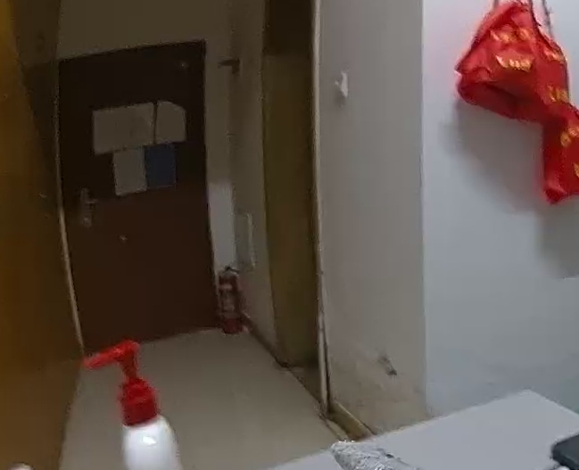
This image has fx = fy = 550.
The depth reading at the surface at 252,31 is 3.14 m.
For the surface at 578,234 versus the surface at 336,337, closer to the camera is the surface at 578,234.
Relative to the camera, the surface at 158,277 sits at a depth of 3.83 m.
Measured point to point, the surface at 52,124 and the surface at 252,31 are 1.42 m apart.
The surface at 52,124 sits 3.43 m from the camera.
